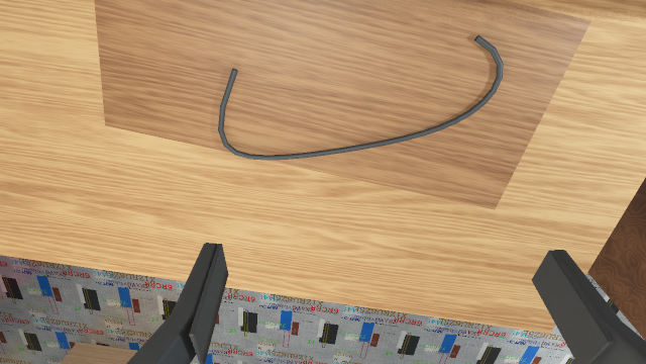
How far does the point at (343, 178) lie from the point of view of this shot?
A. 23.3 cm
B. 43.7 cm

B

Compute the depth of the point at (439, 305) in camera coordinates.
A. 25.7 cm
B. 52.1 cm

B

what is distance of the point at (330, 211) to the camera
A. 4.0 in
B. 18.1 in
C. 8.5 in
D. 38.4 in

B

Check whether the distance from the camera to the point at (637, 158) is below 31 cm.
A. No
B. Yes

A

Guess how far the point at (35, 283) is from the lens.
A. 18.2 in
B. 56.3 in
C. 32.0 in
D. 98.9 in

B

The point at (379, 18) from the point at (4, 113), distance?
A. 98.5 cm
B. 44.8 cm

B

